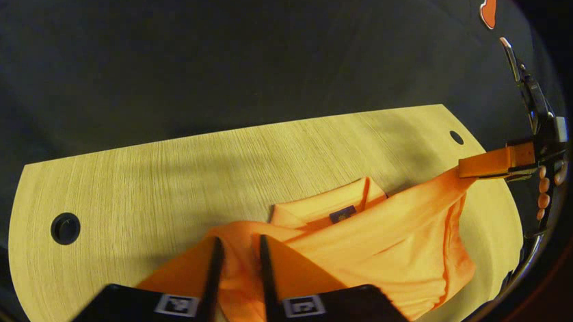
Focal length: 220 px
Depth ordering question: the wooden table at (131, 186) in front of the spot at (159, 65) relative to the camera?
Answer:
No.
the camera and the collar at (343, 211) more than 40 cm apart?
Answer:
No.
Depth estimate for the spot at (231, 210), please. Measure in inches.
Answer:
Close to 10.3 in.
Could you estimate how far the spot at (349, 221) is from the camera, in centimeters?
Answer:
23.8 cm from the camera.
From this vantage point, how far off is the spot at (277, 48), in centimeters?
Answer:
That's 24.0 cm.
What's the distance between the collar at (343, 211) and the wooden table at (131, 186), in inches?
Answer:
Approximately 11.7 in.
